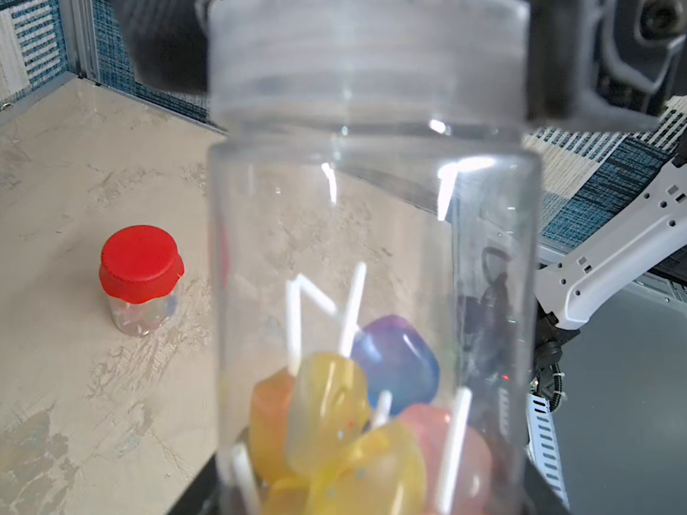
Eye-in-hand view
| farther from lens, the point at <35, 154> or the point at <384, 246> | point at <35, 154> |
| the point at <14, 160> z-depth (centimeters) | 55.3 |
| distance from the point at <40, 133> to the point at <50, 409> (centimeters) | 38.2 |
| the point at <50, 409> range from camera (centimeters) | 40.2 |
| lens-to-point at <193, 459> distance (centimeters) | 40.7 |
